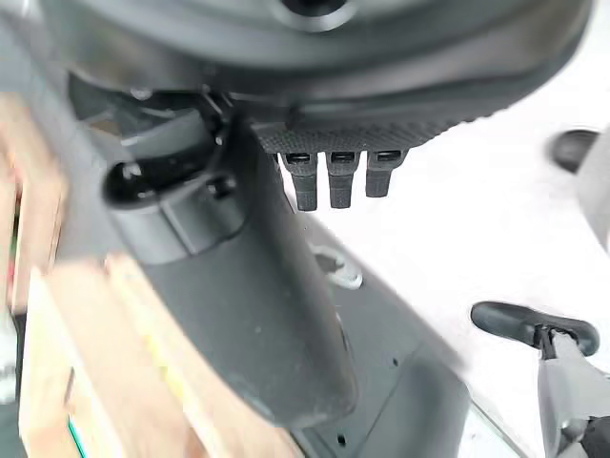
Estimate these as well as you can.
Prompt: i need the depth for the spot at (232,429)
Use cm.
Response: 29 cm

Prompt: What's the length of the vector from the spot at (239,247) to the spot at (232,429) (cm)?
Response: 30 cm

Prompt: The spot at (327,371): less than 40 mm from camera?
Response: No

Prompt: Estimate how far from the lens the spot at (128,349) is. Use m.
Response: 0.31 m

